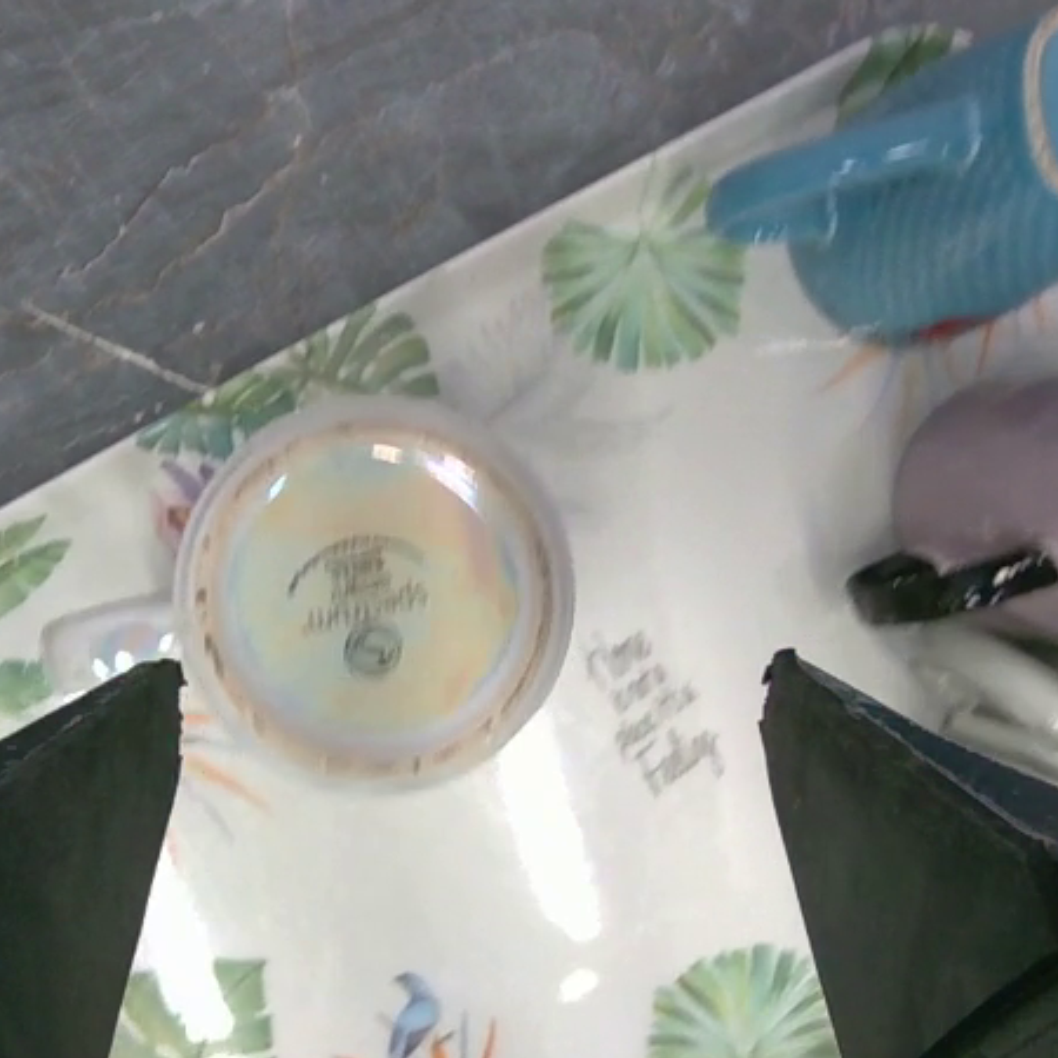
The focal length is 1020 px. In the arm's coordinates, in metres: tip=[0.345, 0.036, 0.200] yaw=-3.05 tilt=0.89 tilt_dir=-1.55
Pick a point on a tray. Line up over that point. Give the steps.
Tray: pixel (518, 922)
Going straight down, the gripper lands at: (445, 645)
Gap right in the picture ≈ 0.031 m
Gap up in the picture ≈ -0.102 m
Picture right, in the arm's axes = (cos(yaw), sin(yaw)) = (cos(-3.05), sin(-3.05)) = (-0.996, -0.091)
Picture up, in the arm's axes = (-sin(yaw), cos(yaw)) = (0.091, -0.996)
Move = gap right × picture right + gap up × picture up = 0.031 × (-0.996, -0.091) + (-0.102) × (0.091, -0.996) = (-0.040, 0.099) m
New position = tip + move = (0.345, 0.036) + (-0.040, 0.099) = (0.305, 0.135) m
Length of the move = √((-0.040)² + 0.099²) = 0.107 m
Lined up already (within 0.02 m)? 0.107 ≥ 0.02, so no
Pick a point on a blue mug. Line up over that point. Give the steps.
Blue mug: pixel (1030, 146)
Going straight down, the gripper lands at: (445, 645)
Gap right in the picture ≈ 0.141 m
Gap up in the picture ≈ 0.119 m
Picture right, in the arm's axes = (cos(yaw), sin(yaw)) = (cos(-3.05), sin(-3.05)) = (-0.996, -0.091)
Picture up, in the arm's axes = (-sin(yaw), cos(yaw)) = (0.091, -0.996)
Move = gap right × picture right + gap up × picture up = 0.141 × (-0.996, -0.091) + 0.119 × (0.091, -0.996) = (-0.130, -0.131) m
New position = tip + move = (0.345, 0.036) + (-0.130, -0.131) = (0.215, -0.095) m
Length of the move = √((-0.130)² + (-0.131)²) = 0.185 m
Lined up already (within 0.02 m)? 0.185 ≥ 0.02, so no
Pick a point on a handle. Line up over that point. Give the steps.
Handle: pixel (925, 139)
Going straight down, the gripper lands at: (445, 645)
Gap right in the picture ≈ 0.125 m
Gap up in the picture ≈ 0.127 m
Picture right, in the arm's axes = (cos(yaw), sin(yaw)) = (cos(-3.05), sin(-3.05)) = (-0.996, -0.091)
Picture up, in the arm's axes = (-sin(yaw), cos(yaw)) = (0.091, -0.996)
Move = gap right × picture right + gap up × picture up = 0.125 × (-0.996, -0.091) + 0.127 × (0.091, -0.996) = (-0.113, -0.138) m
New position = tip + move = (0.345, 0.036) + (-0.113, -0.138) = (0.232, -0.102) m
Length of the move = √((-0.113)² + (-0.138)²) = 0.178 m
Lined up already (within 0.02 m)? 0.178 ≥ 0.02, so no
